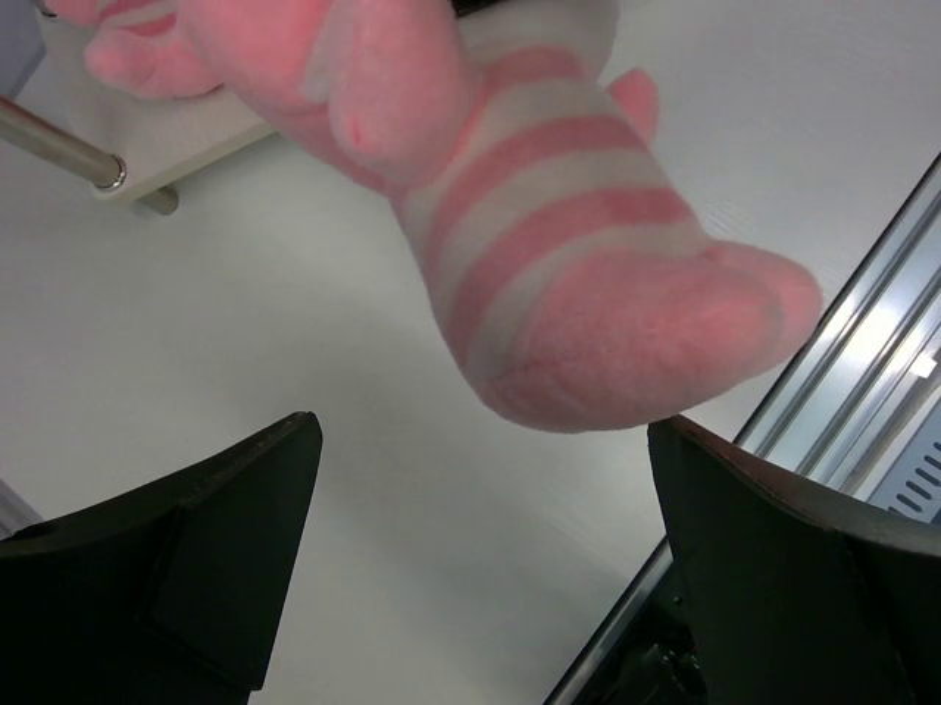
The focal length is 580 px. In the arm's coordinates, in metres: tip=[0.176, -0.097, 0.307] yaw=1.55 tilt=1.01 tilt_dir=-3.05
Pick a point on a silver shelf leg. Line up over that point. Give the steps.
Silver shelf leg: pixel (24, 128)
Going straight down, the gripper lands at: (551, 429)
Error right in the picture ~ -0.324 m
Error up in the picture ~ 0.190 m
Picture right, in the arm's axes = (cos(yaw), sin(yaw)) = (cos(1.55), sin(1.55)) = (0.021, 1.000)
Picture up, in the arm's axes = (-sin(yaw), cos(yaw)) = (-1.000, 0.021)
Move = error right * picture right + error up * picture up = -0.324 * (0.021, 1.000) + 0.190 * (-1.000, 0.021) = (-0.197, -0.320) m
Goal = tip + move = (0.176, -0.097) + (-0.197, -0.320) = (-0.021, -0.417) m
Length of the move = sqrt((-0.197)**2 + (-0.320)**2) = 0.376 m
Lined up before the move (within 0.02 m)? 0.376 >= 0.02, so no
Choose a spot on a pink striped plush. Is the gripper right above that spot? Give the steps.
Pink striped plush: pixel (590, 309)
Going straight down, the gripper lands at: (551, 429)
Error right in the picture ~ 0.029 m
Error up in the picture ~ 0.020 m
Picture right, in the arm's axes = (cos(yaw), sin(yaw)) = (cos(1.55), sin(1.55)) = (0.021, 1.000)
Picture up, in the arm's axes = (-sin(yaw), cos(yaw)) = (-1.000, 0.021)
Move = error right * picture right + error up * picture up = 0.029 * (0.021, 1.000) + 0.020 * (-1.000, 0.021) = (-0.019, 0.029) m
Goal = tip + move = (0.176, -0.097) + (-0.019, 0.029) = (0.157, -0.068) m
Length of the move = sqrt((-0.019)**2 + 0.029**2) = 0.035 m
Lined up (within 0.02 m)? 0.035 >= 0.02, so no
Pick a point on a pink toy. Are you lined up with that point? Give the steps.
Pink toy: pixel (138, 55)
Going straight down, the gripper lands at: (551, 429)
Error right in the picture ~ -0.259 m
Error up in the picture ~ 0.245 m
Picture right, in the arm's axes = (cos(yaw), sin(yaw)) = (cos(1.55), sin(1.55)) = (0.021, 1.000)
Picture up, in the arm's axes = (-sin(yaw), cos(yaw)) = (-1.000, 0.021)
Move = error right * picture right + error up * picture up = -0.259 * (0.021, 1.000) + 0.245 * (-1.000, 0.021) = (-0.250, -0.254) m
Goal = tip + move = (0.176, -0.097) + (-0.250, -0.254) = (-0.074, -0.351) m
Length of the move = sqrt((-0.250)**2 + (-0.254)**2) = 0.356 m
Lined up (within 0.02 m)? 0.356 >= 0.02, so no
